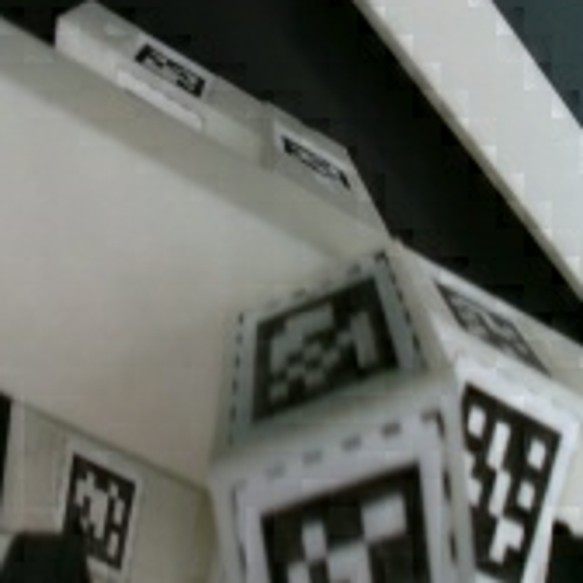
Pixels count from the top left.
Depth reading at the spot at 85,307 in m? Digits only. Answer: 0.090
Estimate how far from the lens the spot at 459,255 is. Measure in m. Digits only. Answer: 0.204
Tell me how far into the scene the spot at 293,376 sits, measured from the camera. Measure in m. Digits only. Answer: 0.074
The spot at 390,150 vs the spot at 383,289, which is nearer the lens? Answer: spot at 383,289
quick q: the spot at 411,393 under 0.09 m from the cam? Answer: Yes.
